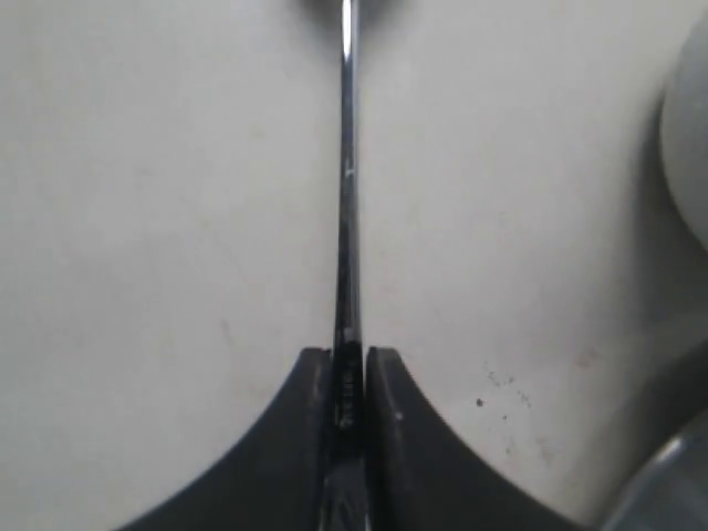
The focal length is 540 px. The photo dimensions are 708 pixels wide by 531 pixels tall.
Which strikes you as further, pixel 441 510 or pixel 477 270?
pixel 477 270

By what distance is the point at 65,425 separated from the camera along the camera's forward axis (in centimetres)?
14.8

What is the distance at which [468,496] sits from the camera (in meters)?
0.07

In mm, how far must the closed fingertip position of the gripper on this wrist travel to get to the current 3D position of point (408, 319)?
39

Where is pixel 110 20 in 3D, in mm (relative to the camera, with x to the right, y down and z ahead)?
(-63, -58, 144)

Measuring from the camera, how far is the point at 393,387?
9.7 centimetres

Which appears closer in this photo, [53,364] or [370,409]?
[370,409]

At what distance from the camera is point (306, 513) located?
0.202ft

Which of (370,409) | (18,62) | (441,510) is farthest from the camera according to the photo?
(18,62)

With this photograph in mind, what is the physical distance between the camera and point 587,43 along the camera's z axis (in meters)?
0.15

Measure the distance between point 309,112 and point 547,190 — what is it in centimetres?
7.1

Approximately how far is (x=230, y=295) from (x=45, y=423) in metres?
0.06

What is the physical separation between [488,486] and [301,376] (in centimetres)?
4.2

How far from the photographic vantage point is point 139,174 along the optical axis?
0.15 m

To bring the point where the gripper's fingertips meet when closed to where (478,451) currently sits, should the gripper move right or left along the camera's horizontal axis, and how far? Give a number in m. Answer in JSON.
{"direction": "right", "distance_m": 0.037}

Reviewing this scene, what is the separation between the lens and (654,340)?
16.1 cm

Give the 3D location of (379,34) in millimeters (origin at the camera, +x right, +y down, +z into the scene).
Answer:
(7, -57, 149)

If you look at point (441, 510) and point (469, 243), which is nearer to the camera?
point (441, 510)

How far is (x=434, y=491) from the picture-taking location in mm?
67

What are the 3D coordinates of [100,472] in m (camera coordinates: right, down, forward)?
(-0.068, 0.062, 0.149)

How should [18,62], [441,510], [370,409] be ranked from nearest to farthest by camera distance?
[441,510] → [370,409] → [18,62]

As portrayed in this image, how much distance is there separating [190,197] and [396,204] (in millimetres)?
56

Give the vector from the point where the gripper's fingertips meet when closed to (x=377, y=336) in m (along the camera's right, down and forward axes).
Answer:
(0.008, -0.006, 0.033)

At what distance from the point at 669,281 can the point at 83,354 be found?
0.546 feet

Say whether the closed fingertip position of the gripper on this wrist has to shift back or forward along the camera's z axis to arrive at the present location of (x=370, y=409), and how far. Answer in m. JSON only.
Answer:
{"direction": "back", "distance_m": 0.030}

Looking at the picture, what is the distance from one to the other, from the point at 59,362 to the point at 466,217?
11.7cm

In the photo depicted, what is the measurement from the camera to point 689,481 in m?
0.16
